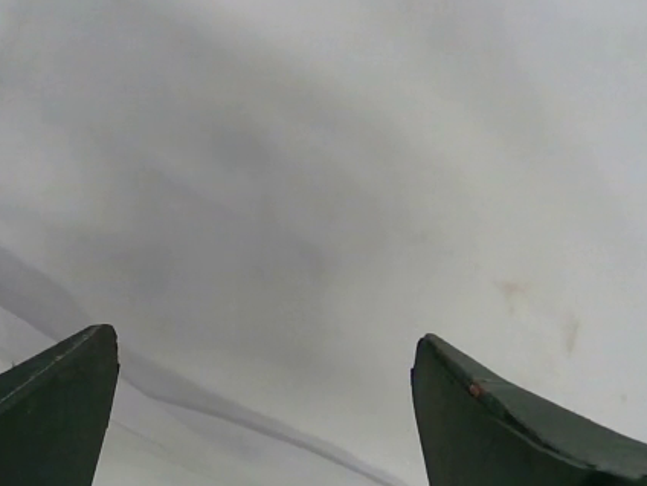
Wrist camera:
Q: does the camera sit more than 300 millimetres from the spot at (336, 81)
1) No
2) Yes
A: 1
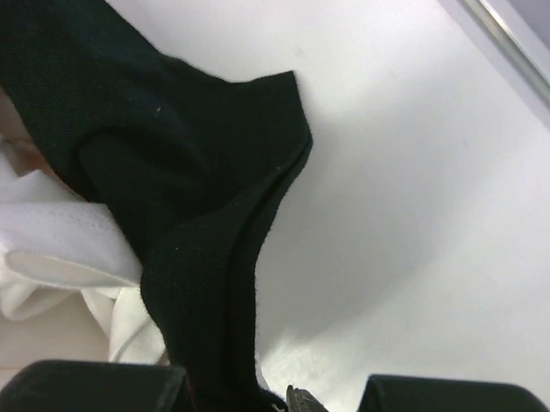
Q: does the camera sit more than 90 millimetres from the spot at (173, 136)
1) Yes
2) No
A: 1
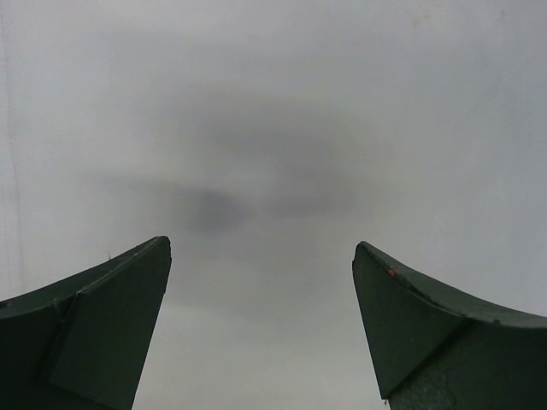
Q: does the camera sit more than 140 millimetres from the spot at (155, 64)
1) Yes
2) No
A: 1
